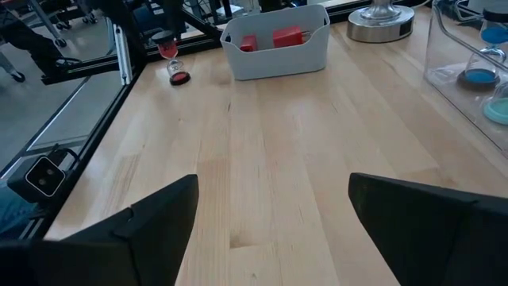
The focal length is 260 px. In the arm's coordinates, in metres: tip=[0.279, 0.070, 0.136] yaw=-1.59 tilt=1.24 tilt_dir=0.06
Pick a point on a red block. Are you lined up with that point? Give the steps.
Red block: at (288, 36)
Spot straight below the gripper: below the picture
Error right in the picture: about 0.036 m
Error up in the picture: about 0.422 m
Picture right, in the arm's axes = (cos(yaw), sin(yaw)) = (cos(-1.59), sin(-1.59)) = (-0.019, -1.000)
Picture up, in the arm's axes = (-sin(yaw), cos(yaw)) = (1.000, -0.019)
Move = error right * picture right + error up * picture up = 0.036 * (-0.019, -1.000) + 0.422 * (1.000, -0.019) = (0.421, -0.044) m
New position = tip + move = (0.279, 0.070) + (0.421, -0.044) = (0.700, 0.026) m
Distance to move = sqrt(0.421^2 + (-0.044)^2) = 0.423 m
Lined up (within 0.02 m)? 0.423 >= 0.02, so no
